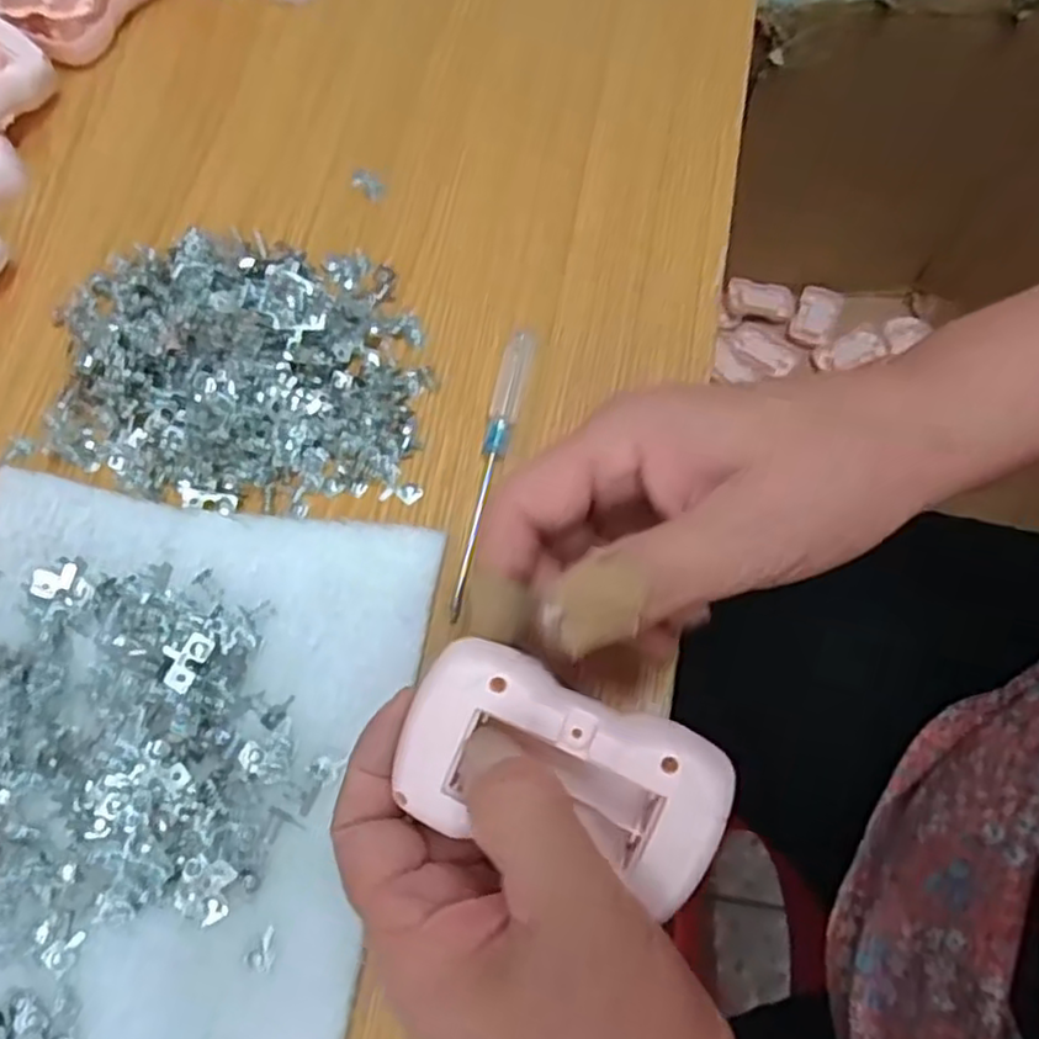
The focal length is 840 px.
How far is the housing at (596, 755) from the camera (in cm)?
22.1
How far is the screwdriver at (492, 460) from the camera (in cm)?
32.8
